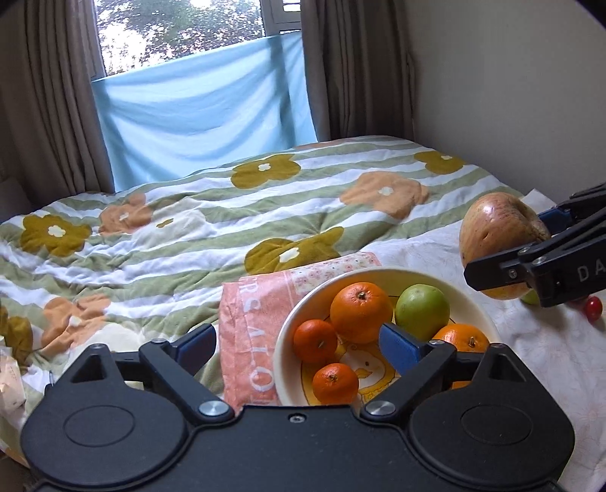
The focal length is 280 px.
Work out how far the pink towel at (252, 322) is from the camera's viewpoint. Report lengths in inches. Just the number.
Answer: 11.1
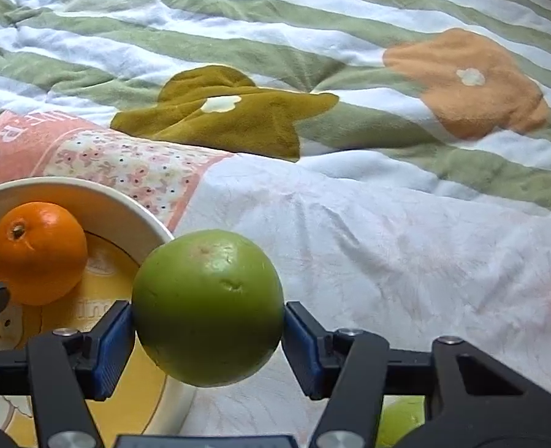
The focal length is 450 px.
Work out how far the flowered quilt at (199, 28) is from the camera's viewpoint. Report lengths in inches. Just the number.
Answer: 28.3
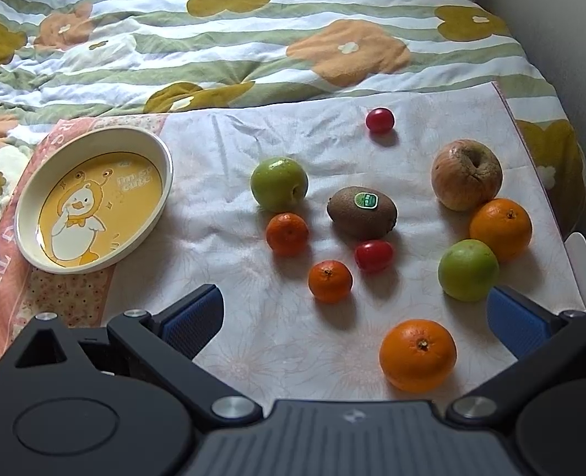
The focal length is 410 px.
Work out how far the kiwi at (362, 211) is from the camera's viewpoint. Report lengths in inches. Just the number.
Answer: 14.2
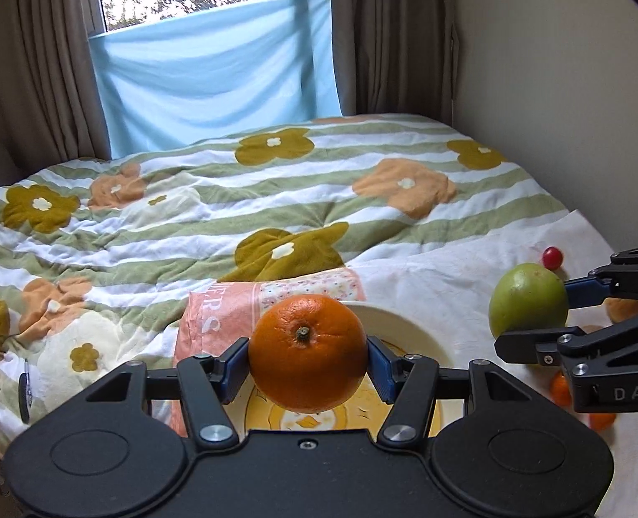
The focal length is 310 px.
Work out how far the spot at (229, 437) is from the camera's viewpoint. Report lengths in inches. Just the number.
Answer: 2.3
